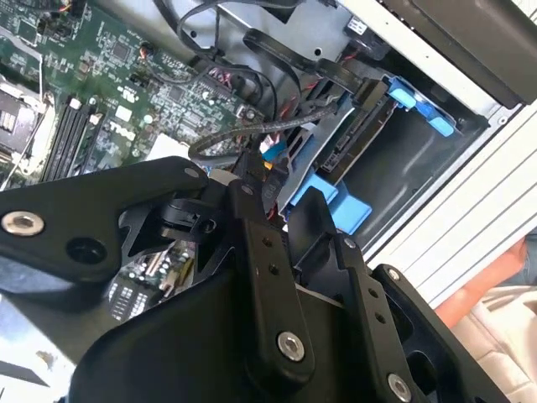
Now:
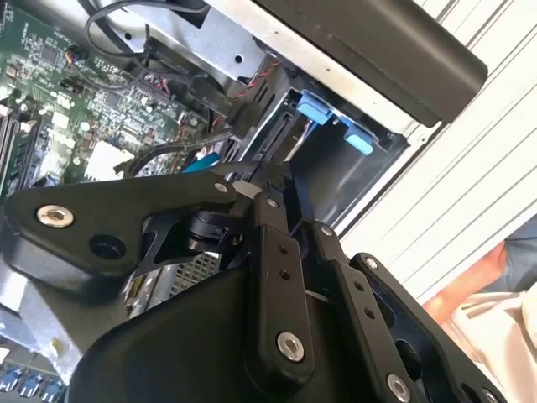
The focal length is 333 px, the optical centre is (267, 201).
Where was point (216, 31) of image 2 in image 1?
[300, 26]
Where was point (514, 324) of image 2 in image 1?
[534, 317]
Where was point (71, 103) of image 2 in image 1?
[136, 97]
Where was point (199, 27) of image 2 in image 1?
[285, 22]
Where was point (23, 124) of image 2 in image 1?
[92, 117]
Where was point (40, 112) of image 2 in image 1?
[106, 105]
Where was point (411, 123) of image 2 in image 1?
[493, 106]
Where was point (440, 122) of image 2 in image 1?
[520, 104]
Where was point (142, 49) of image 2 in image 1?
[207, 46]
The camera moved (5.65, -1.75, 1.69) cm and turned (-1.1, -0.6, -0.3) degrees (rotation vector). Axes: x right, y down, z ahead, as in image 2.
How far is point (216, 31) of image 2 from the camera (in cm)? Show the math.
Match in image 1: (300, 26)
Lens distortion: small
With the camera's turn undone = (300, 26) rotated by (1.1, 0.6, 0.3) degrees = (305, 18)
Shift in x = 305 - 216 = 89 px
Pixels from centre = 305 - 267 = 38 px
Depth = (focal length × move right - pixels from centre × move ahead) / shift = (333 × 5.65 - 38 × 1.69) / 89 = (1881.45 - 64.22) / 89 = 1817.23 / 89 = 20.4 cm
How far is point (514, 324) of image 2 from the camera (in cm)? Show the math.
Match in image 1: (534, 317)
Lens distortion: small
With the camera's turn undone = (534, 317) rotated by (1.1, 0.6, 0.3) degrees = (537, 312)
Shift in x = 537 - 514 = 23 px
Pixels from centre = 537 - 267 = 270 px
Depth = (focal length × move right - pixels from centre × move ahead) / shift = (333 × 5.65 - 270 × 1.69) / 23 = (1881.45 - 456.3) / 23 = 1425.15 / 23 = 62.0 cm
